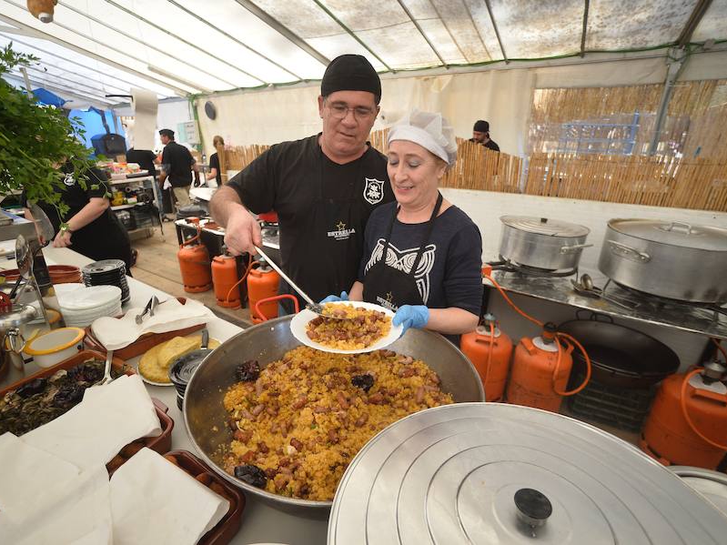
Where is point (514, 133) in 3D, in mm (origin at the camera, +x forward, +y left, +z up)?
(4467, -2025, 1877)

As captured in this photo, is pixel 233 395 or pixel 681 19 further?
pixel 681 19

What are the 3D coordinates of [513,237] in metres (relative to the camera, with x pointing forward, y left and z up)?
(3.09, -1.39, 0.32)

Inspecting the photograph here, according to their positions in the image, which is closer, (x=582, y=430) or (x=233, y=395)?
(x=582, y=430)

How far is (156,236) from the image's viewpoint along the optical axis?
28.9 feet

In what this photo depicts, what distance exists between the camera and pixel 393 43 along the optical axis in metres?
4.47

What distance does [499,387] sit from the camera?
320 cm

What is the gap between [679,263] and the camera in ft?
7.55

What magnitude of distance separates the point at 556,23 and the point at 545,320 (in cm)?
317

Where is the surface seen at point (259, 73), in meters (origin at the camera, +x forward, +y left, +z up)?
(6.46, 2.06, 3.95)

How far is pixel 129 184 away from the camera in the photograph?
8165 mm

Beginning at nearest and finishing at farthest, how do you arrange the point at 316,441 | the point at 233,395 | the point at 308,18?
the point at 316,441, the point at 233,395, the point at 308,18

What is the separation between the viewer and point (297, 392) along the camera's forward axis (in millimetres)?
1322

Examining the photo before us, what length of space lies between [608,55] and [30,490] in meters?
5.49

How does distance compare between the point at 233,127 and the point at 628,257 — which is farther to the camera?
the point at 233,127

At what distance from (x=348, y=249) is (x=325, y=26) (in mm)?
3750

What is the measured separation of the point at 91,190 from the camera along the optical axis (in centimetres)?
320

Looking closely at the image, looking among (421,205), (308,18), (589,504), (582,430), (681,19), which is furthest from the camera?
(308,18)

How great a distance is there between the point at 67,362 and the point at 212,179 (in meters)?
7.81

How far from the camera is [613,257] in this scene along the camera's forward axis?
2.69 metres

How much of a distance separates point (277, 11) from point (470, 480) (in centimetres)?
535

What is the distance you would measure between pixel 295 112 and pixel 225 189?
542cm

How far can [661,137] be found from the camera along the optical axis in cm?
351
